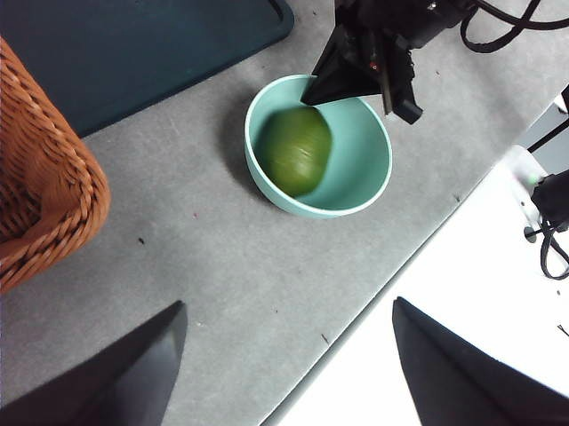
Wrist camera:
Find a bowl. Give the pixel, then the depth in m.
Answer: (x=369, y=169), 0.329 m
